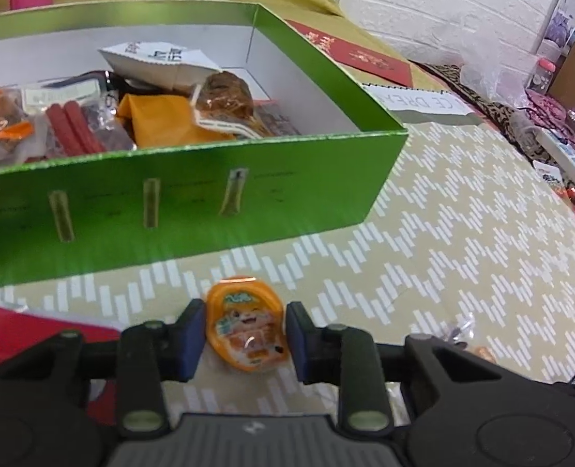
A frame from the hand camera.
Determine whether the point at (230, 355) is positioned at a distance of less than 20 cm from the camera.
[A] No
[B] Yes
B
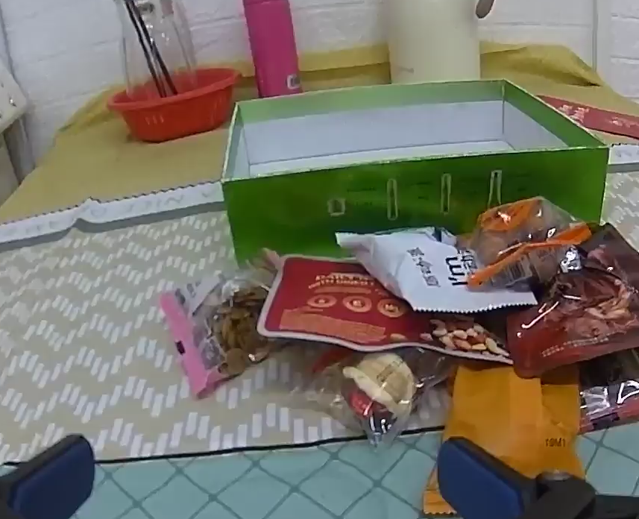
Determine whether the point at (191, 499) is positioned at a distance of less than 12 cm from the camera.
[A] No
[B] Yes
A
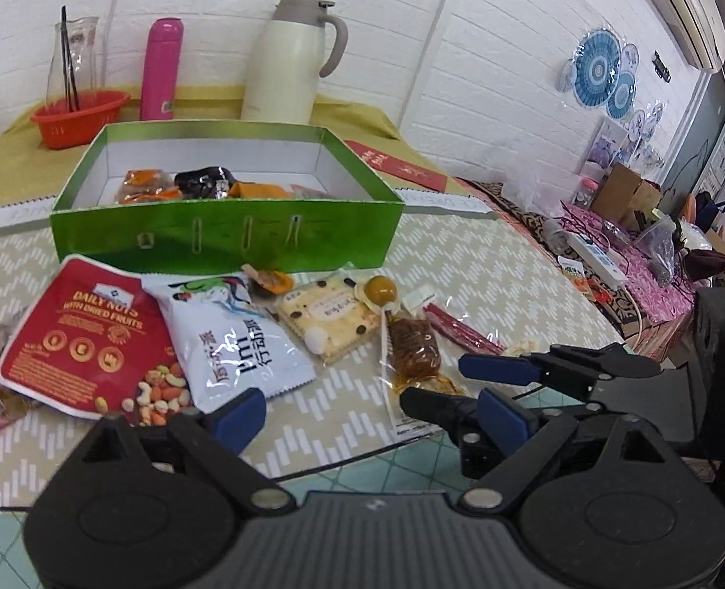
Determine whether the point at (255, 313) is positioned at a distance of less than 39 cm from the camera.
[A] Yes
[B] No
A
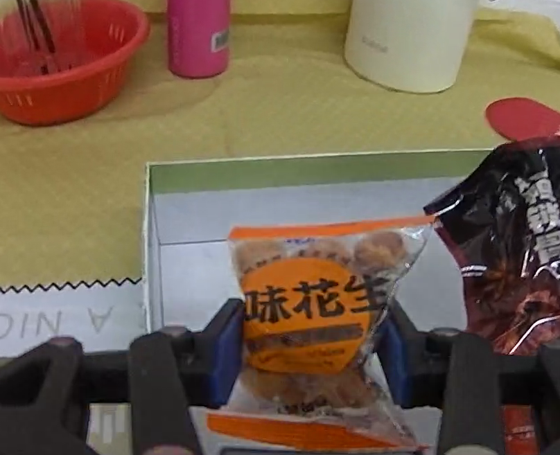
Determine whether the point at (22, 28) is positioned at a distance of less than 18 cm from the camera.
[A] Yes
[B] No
B
